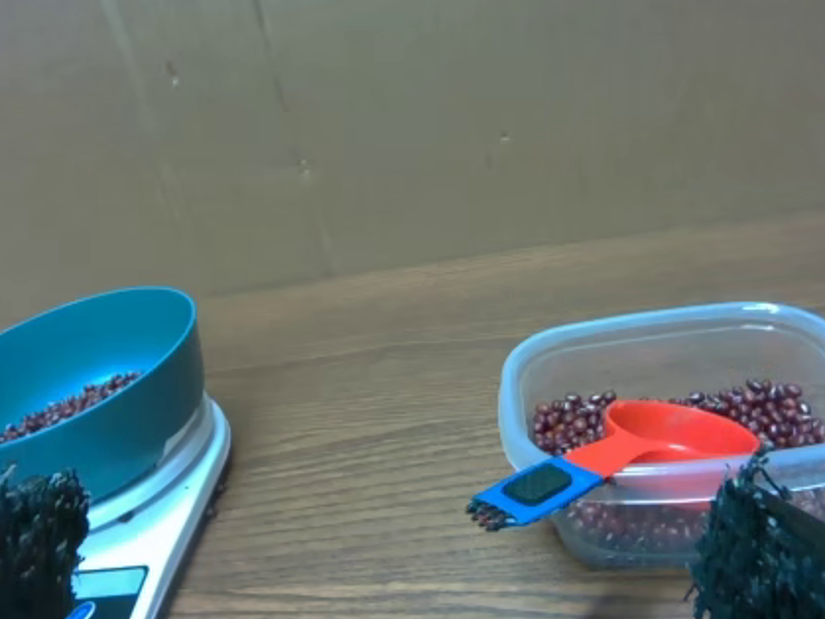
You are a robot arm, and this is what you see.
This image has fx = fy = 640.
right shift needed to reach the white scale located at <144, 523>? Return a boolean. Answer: false
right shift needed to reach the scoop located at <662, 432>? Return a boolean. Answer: true
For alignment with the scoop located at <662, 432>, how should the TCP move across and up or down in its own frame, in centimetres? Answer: right 12, down 11
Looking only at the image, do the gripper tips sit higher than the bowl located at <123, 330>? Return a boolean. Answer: false
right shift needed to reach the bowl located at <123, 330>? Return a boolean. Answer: false
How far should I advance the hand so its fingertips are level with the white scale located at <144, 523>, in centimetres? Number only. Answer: 19
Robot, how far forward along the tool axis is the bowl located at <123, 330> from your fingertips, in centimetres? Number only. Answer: 32
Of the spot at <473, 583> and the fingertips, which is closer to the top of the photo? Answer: the fingertips
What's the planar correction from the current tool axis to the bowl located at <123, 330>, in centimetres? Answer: left 20, down 15
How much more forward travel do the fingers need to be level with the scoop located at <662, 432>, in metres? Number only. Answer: 0.16
